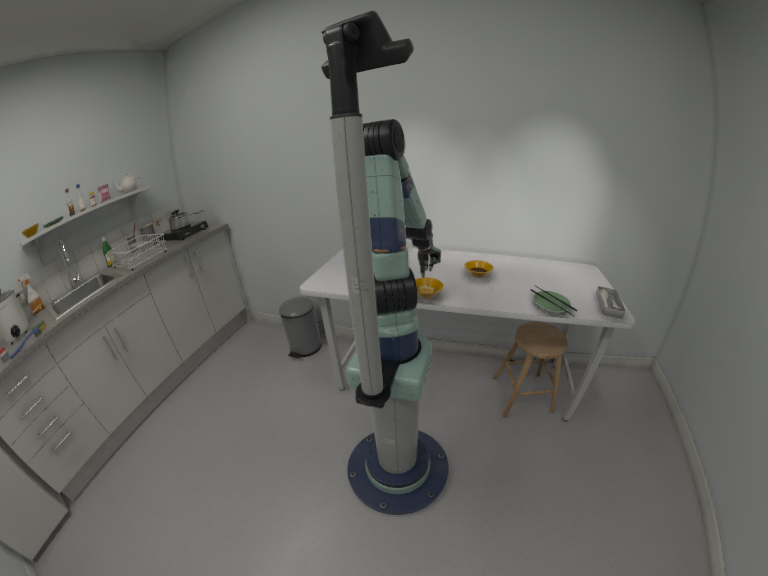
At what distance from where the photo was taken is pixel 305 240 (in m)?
1.898

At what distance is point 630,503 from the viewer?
767 mm

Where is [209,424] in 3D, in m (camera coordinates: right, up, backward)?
(-1.068, -0.836, -1.429)

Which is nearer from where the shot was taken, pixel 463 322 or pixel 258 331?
pixel 463 322

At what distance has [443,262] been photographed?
4.854 ft

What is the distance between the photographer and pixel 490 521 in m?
0.921

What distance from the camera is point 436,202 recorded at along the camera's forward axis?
1526 millimetres

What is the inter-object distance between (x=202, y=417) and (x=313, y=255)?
1.320m

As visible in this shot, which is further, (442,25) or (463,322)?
(463,322)

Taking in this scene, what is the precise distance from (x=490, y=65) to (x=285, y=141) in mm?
1266

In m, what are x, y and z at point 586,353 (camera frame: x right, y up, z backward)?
(1.396, -0.451, -1.642)

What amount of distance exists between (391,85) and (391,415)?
1.525 meters

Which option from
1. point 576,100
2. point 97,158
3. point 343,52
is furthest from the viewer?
point 97,158

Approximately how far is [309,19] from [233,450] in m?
2.510

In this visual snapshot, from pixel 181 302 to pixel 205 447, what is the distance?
99.1cm

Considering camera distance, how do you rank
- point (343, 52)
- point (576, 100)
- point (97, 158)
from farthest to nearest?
point (97, 158) → point (576, 100) → point (343, 52)

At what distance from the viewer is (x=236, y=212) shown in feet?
6.452

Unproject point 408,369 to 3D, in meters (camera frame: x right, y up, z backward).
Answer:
(0.066, -0.221, -0.768)

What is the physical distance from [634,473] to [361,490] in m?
1.426

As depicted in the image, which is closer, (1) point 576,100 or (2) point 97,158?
(1) point 576,100

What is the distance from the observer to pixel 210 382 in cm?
175.1

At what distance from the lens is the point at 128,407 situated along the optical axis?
4.034ft

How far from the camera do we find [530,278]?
127.3 centimetres
